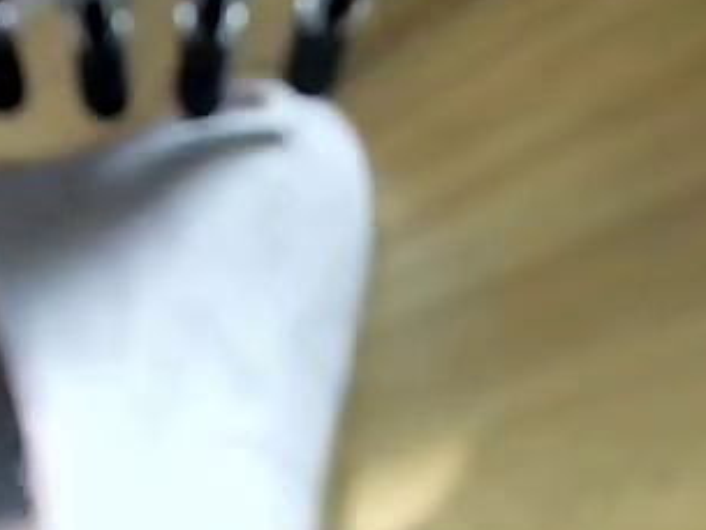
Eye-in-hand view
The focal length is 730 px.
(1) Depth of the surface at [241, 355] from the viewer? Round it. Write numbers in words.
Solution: Twenty centimetres
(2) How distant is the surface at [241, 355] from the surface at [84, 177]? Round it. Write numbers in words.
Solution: Seven centimetres
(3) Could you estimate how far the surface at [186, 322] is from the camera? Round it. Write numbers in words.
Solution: Nineteen centimetres
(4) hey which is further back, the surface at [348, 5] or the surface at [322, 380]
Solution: The surface at [322, 380]
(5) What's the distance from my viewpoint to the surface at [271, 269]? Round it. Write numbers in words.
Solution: Twenty-one centimetres
